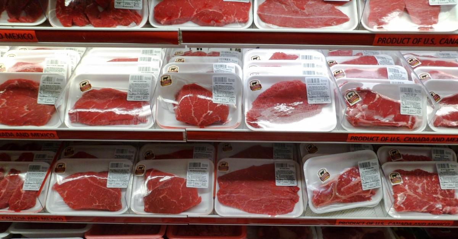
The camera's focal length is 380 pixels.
Between the packaged meat at (x=289, y=104) and the sticker on plastic wrap at (x=369, y=174), what's the distance?

29.7 cm

What is the Euclidean distance between the raw red steak at (x=257, y=191) and the package of beef slices at (x=199, y=101)?

30.1 cm

What's the camera's distance to the raw red steak at (x=257, y=191)?

102.3 cm

